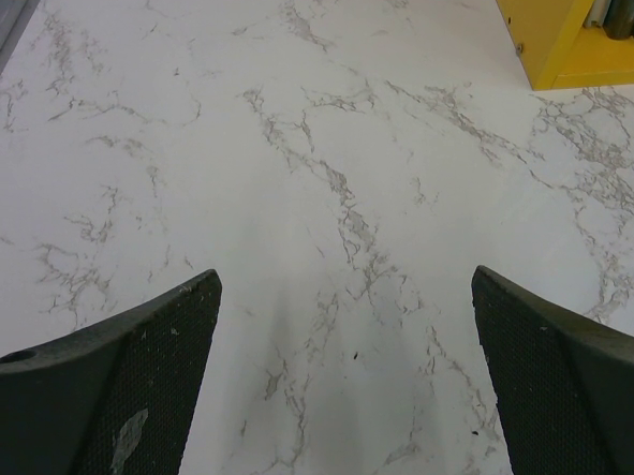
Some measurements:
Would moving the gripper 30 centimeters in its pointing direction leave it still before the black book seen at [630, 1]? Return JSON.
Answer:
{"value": false}
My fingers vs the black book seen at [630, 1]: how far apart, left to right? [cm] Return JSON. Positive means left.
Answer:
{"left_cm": -18.4}
